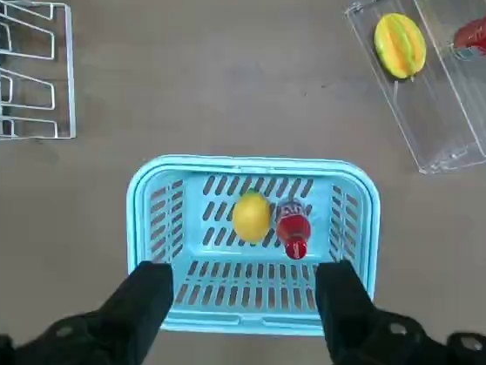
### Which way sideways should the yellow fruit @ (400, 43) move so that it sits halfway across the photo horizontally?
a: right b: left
b

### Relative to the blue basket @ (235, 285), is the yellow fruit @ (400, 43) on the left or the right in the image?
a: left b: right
b

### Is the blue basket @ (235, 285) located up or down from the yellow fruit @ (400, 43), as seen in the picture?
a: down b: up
a

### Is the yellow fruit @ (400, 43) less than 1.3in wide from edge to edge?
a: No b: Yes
a

